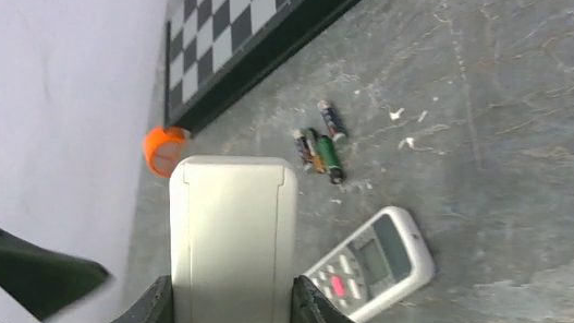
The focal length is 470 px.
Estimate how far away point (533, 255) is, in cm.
23.7
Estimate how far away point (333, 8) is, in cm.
37.9
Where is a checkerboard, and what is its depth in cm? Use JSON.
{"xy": [243, 1], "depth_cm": 44.6}
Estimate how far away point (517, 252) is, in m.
0.24
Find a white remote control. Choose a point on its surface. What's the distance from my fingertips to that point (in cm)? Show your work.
Where the fingertips would meet: at (234, 285), depth ≈ 15.0 cm
White remote control: at (378, 267), depth ≈ 29.9 cm
Forward = object depth − fingertip depth = 29.9 − 15.0 = 14.9 cm
Right of the fingertips ≈ 9.0 cm
Down from the fingertips ≈ 0.6 cm
Distance = √(forward² + right² + down²) = √(14.9² + 9.0² + 0.6²) = 17.4 cm
